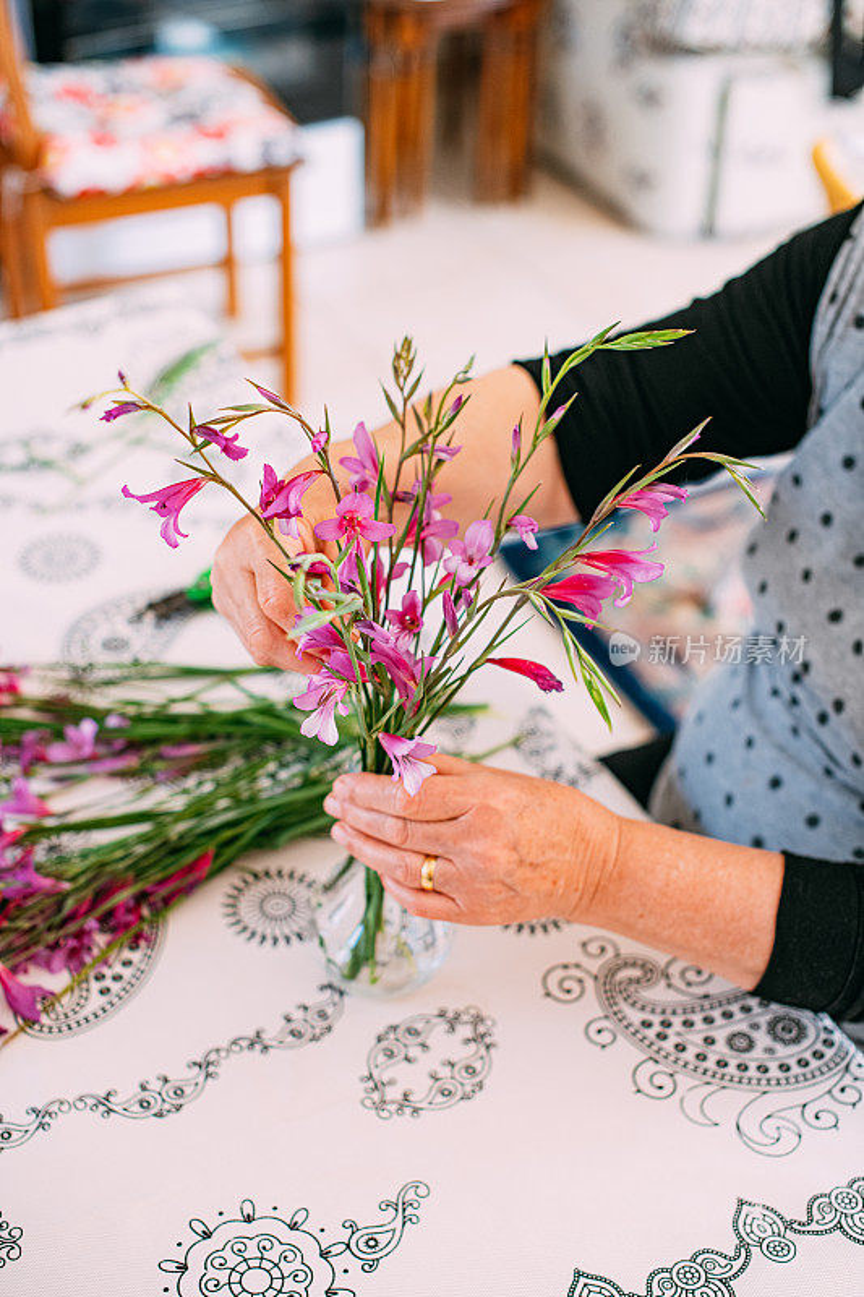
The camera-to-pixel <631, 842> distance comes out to one hundred seven centimetres.
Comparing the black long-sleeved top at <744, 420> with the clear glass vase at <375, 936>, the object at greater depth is the black long-sleeved top.
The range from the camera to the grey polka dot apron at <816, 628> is one hundred twenty centimetres.
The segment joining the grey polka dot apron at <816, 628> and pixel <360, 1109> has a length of forty-two centimetres.
